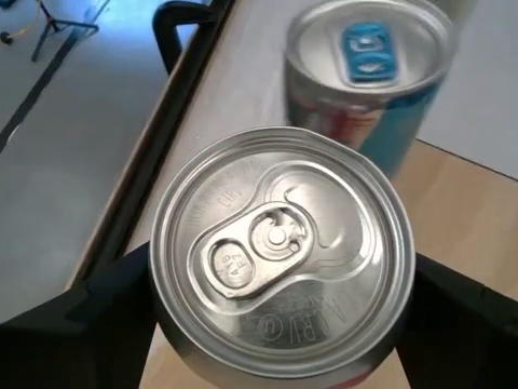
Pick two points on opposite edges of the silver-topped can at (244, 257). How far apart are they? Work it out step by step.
Physical size ≈ 5.9 cm
Edges: (151, 257), (413, 257)
Size in pixels = 413 - 151 = 262 px
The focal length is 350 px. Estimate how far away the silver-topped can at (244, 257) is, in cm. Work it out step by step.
Distance from the camera = focal length * physical size / size in pixels = 350 * 5.9 / 262 = 7.9 cm
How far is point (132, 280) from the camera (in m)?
0.080
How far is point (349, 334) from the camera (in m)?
0.073
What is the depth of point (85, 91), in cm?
165.3
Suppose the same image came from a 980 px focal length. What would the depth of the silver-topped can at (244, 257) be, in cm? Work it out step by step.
Distance from the camera = focal length * physical size / size in pixels = 980 * 5.9 / 262 = 22.1 cm
